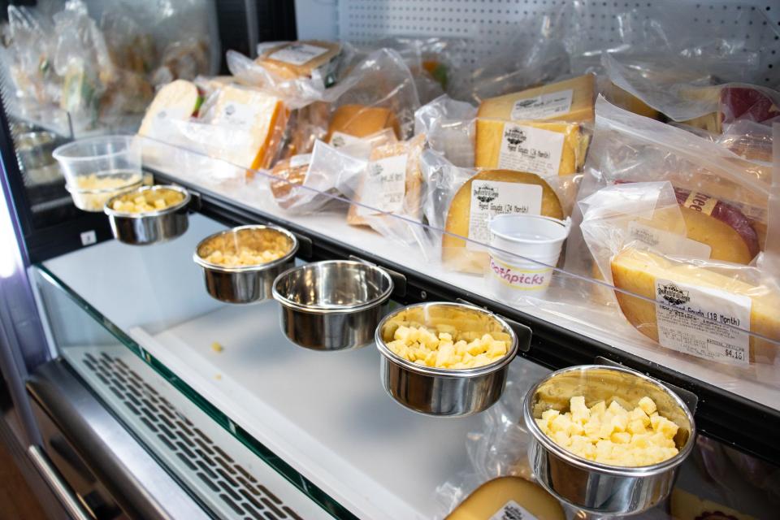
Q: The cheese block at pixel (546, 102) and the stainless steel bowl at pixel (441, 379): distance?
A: Estimated: 35.2 cm.
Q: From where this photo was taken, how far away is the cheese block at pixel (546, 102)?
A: Looks like 85.2 cm.
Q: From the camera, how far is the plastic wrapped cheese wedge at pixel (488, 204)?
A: Approximately 77.6 cm.
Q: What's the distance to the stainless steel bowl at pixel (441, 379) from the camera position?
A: That's 64.4 cm.
